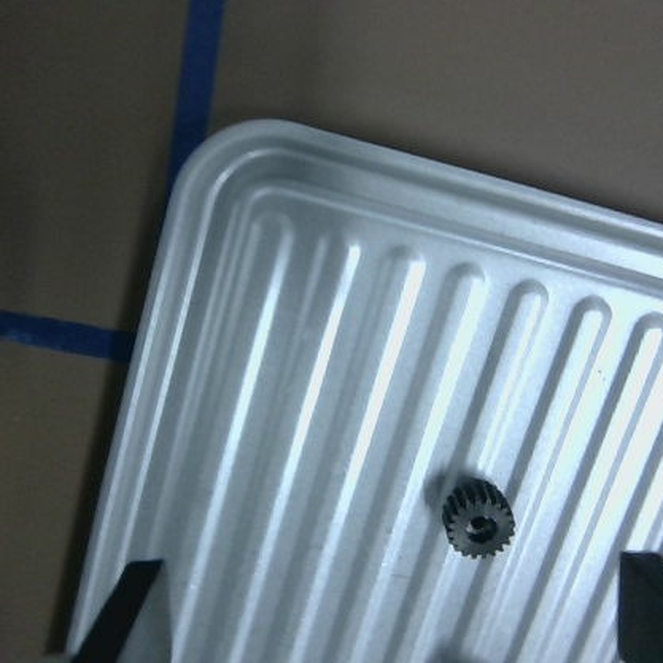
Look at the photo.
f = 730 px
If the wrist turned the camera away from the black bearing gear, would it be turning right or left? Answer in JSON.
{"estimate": "left"}

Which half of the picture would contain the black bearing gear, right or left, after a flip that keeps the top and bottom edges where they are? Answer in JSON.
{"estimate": "left"}

